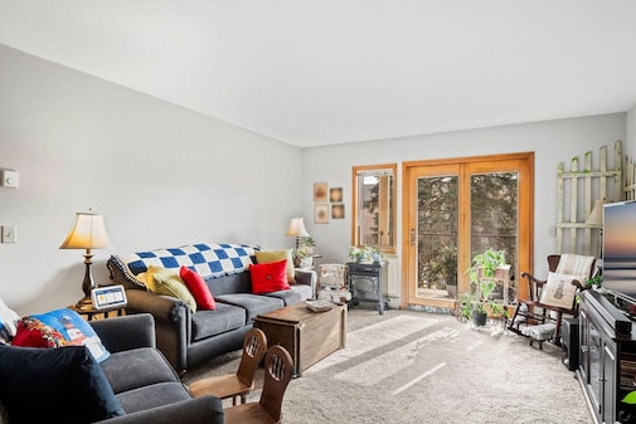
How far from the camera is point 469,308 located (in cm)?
425

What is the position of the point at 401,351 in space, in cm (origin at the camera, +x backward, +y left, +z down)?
(-330, -82, 136)

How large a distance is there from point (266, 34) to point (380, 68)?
0.96 meters

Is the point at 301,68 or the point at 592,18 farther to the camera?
the point at 301,68

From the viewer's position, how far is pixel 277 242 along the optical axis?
551 centimetres

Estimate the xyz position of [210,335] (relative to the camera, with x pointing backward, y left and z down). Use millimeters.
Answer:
(-3015, 880, 1040)

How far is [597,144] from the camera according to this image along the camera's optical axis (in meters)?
3.83

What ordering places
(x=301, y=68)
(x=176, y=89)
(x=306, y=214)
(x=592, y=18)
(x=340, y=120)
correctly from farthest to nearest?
1. (x=306, y=214)
2. (x=340, y=120)
3. (x=176, y=89)
4. (x=301, y=68)
5. (x=592, y=18)

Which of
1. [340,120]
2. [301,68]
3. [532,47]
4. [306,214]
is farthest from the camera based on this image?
[306,214]

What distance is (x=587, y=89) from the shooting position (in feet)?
10.3

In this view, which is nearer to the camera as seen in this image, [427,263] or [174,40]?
[174,40]

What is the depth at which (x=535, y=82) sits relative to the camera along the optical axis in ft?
9.94

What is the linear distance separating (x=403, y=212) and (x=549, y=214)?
1902 mm

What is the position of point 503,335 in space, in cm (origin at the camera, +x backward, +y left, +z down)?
(-373, -209, 139)

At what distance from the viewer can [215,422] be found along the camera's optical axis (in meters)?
1.17

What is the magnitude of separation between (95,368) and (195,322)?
1.71 metres

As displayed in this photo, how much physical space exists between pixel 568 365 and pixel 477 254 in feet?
6.47

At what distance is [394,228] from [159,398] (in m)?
4.13

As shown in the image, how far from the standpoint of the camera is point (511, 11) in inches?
80.6

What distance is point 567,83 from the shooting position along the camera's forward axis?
3.03m

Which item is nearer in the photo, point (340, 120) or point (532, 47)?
point (532, 47)

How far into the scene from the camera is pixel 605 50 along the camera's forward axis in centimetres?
244

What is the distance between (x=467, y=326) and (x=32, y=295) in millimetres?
4285
